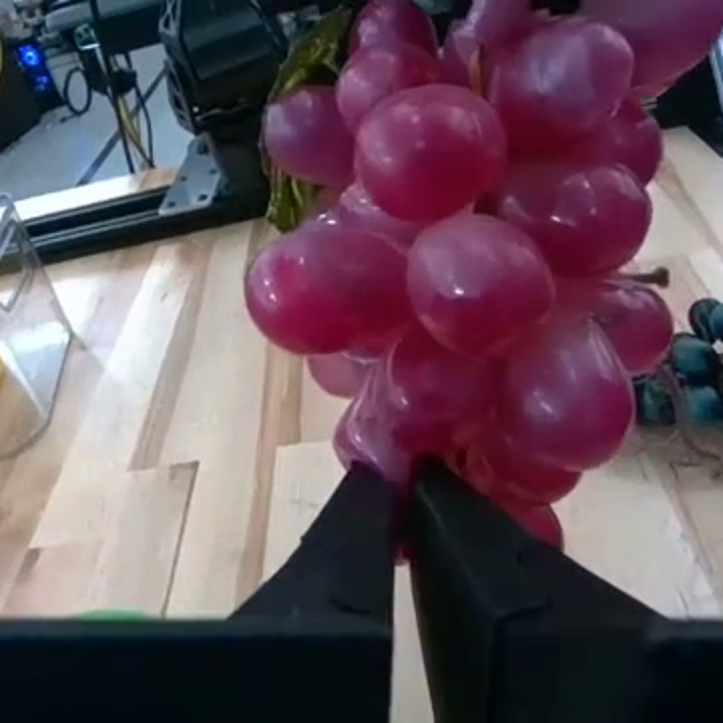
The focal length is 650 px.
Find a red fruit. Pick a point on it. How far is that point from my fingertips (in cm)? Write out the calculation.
Where the fingertips would meet: at (401, 480), depth ≈ 11.0 cm
Red fruit: at (579, 203), depth ≈ 9.9 cm
Forward = object depth - fingertip depth = 9.9 - 11.0 = -1.1 cm
Right of the fingertips ≈ 2.6 cm
Down from the fingertips ≈ -4.4 cm
Distance = √(forward² + right² + down²) = √((-1.1)² + 2.6² + (-4.4)²) = 5.2 cm
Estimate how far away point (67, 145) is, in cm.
381.4
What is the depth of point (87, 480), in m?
0.365
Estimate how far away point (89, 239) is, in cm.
58.8
